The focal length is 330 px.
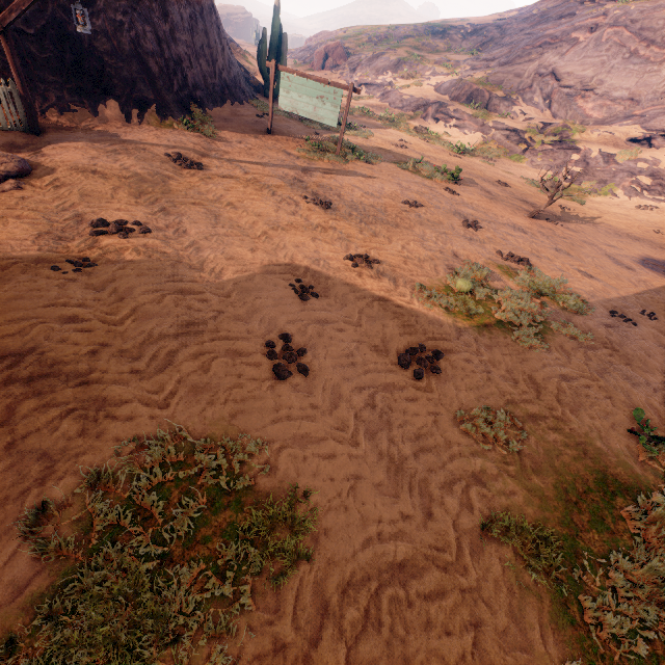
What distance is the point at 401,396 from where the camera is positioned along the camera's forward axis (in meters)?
4.16

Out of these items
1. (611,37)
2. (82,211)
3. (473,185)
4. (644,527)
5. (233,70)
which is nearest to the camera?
(644,527)

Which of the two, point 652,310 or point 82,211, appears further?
point 652,310

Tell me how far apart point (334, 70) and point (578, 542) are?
4455cm

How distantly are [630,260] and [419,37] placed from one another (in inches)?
1697

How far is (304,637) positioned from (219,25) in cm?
2093

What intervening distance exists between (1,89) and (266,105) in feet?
40.9

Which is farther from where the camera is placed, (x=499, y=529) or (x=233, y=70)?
(x=233, y=70)

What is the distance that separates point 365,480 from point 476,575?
117cm

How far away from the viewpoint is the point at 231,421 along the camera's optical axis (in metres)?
3.38

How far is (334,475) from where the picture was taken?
319 centimetres

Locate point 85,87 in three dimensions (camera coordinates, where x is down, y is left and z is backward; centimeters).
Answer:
(-666, 672, -905)

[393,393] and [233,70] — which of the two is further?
[233,70]

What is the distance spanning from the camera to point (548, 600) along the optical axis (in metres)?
2.82

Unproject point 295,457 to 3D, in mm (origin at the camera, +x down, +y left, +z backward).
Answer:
(1218, 359, -3234)

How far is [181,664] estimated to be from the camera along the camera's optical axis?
2041 millimetres

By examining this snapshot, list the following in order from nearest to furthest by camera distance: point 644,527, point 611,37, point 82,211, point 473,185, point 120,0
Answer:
point 644,527 < point 82,211 < point 120,0 < point 473,185 < point 611,37

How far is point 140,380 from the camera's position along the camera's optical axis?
3.52m

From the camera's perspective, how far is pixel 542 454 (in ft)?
13.1

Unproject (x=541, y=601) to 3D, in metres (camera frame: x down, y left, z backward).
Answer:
(2.26, -1.76, -2.80)

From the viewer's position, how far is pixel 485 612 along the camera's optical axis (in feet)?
8.71

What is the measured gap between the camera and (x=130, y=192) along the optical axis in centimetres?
660

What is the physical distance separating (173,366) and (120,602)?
212 cm
